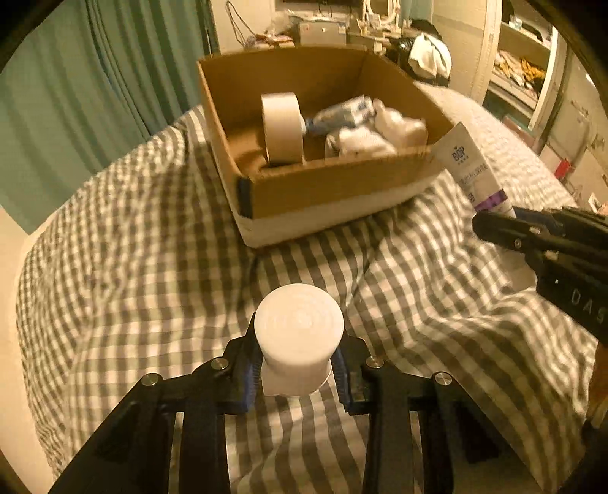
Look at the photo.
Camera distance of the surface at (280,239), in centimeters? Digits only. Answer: 20
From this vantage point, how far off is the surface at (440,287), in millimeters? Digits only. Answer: 210
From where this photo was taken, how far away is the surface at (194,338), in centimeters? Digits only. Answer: 18
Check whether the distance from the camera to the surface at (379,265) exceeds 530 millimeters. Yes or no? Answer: no
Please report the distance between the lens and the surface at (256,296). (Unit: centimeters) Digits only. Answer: 20
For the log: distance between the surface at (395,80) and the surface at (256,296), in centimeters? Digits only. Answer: 31
